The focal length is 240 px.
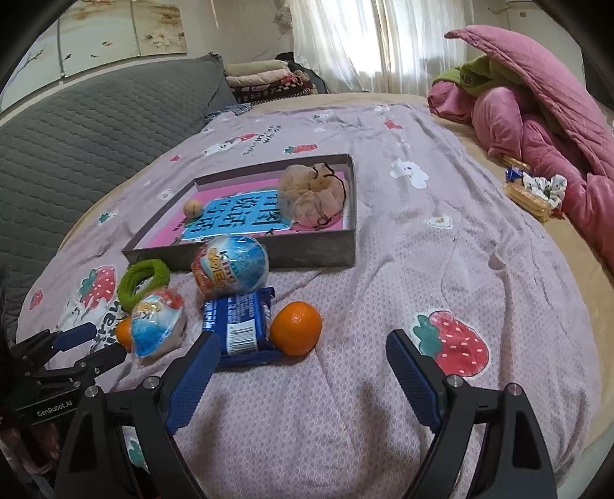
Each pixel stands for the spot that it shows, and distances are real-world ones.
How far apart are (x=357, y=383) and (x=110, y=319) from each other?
0.291 m

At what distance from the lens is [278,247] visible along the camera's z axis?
0.210 m

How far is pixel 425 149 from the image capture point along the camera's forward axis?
1.312 feet

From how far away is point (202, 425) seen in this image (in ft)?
0.425

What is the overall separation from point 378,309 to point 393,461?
0.113 m

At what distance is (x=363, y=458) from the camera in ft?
0.334

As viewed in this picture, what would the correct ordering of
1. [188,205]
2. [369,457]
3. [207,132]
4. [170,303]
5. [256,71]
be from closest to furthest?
[369,457] < [170,303] < [188,205] < [207,132] < [256,71]

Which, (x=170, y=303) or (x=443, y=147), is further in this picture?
(x=443, y=147)

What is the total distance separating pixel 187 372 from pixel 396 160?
1.428ft

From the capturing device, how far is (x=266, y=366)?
0.161 meters

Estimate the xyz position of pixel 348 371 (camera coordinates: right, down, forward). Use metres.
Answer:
(0.030, 0.069, 0.146)

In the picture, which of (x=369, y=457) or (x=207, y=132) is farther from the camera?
(x=207, y=132)

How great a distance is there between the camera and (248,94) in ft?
5.013

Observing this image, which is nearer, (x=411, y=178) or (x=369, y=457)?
(x=369, y=457)

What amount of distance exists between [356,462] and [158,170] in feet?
2.743

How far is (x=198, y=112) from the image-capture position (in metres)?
1.112

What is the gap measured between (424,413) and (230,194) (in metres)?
0.398

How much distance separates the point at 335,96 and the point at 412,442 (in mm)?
1615

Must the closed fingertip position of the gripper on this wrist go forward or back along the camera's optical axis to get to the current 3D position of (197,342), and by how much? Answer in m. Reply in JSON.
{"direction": "back", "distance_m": 0.031}

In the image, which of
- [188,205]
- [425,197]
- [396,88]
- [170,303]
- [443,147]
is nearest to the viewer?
[170,303]

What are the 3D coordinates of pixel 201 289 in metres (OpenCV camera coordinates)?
(-0.087, 0.018, 0.185)

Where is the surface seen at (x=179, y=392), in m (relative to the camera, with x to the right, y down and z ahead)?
(-0.045, 0.044, 0.067)

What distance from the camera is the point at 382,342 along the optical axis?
0.507ft

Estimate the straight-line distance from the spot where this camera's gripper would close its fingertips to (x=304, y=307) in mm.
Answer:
34

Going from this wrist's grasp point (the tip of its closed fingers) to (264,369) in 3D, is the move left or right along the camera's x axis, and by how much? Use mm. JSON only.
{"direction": "left", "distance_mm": 31}

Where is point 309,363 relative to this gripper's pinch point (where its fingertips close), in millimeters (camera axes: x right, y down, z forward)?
(2, 30, 28)

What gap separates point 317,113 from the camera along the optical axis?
2.332 feet
